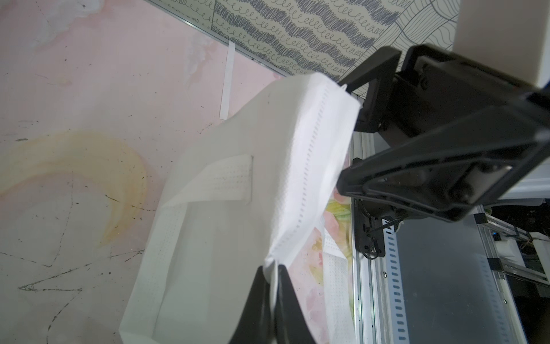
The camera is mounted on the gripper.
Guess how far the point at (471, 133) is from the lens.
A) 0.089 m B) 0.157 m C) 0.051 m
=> A)
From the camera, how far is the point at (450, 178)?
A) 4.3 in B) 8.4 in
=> A)
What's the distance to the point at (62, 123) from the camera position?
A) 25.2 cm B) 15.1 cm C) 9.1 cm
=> A)
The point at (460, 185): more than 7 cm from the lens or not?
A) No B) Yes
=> B)
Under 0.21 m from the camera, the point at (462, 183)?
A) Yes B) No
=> A)
